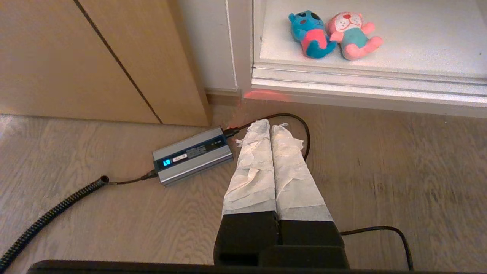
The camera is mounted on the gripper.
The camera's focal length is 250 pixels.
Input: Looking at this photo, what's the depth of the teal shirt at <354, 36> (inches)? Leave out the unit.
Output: 30.2
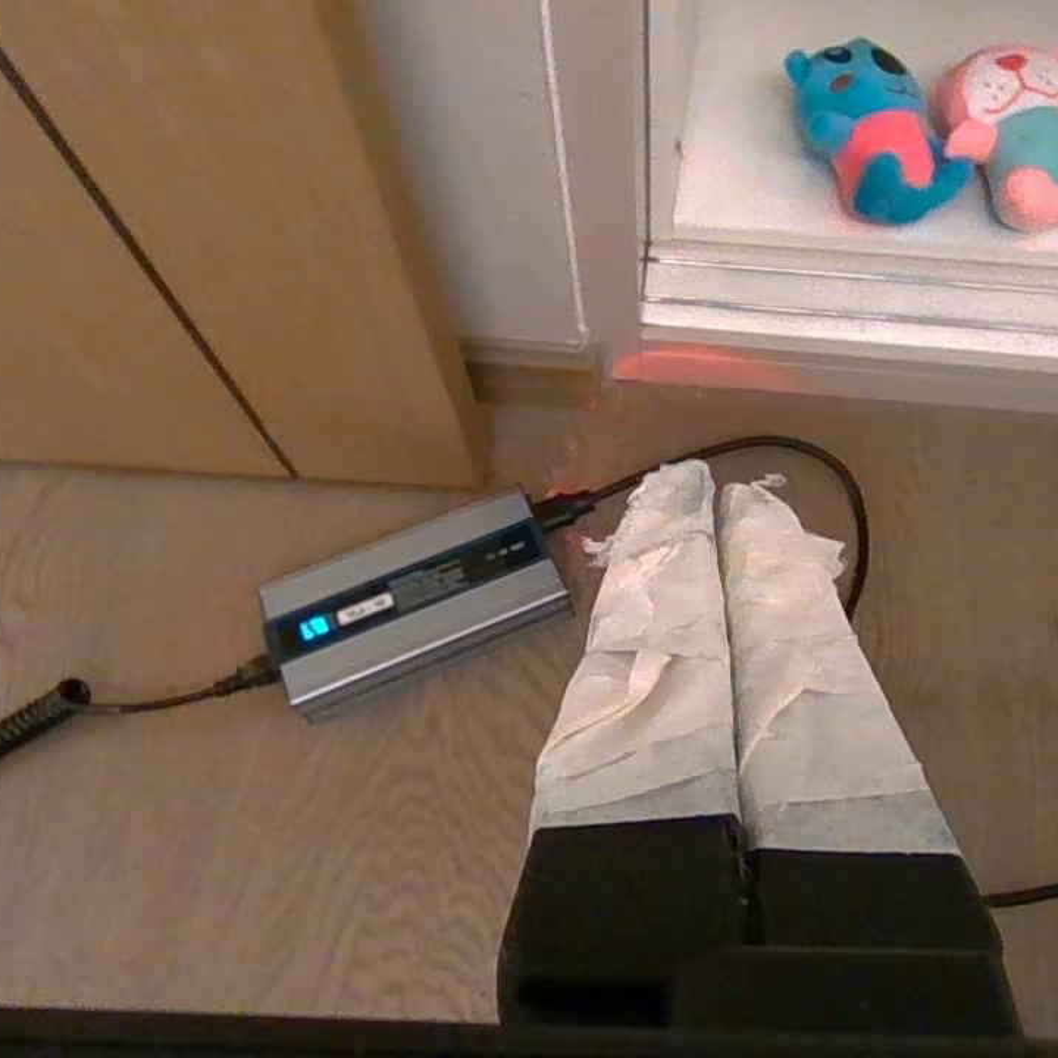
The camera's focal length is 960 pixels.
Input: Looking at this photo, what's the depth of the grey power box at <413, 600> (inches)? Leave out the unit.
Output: 28.6
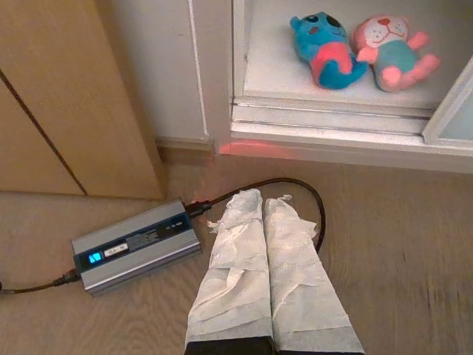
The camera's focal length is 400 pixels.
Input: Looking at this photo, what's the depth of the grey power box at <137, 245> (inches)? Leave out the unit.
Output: 28.6
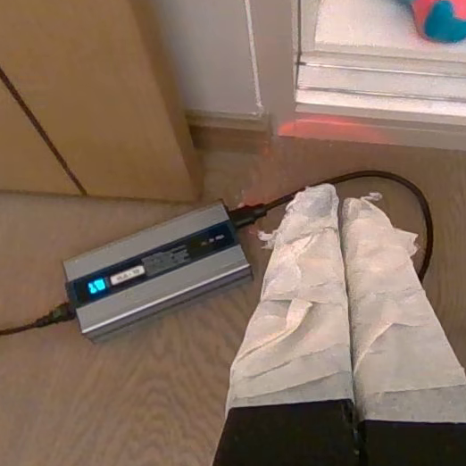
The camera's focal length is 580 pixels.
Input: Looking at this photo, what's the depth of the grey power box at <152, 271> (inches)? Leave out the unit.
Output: 28.6
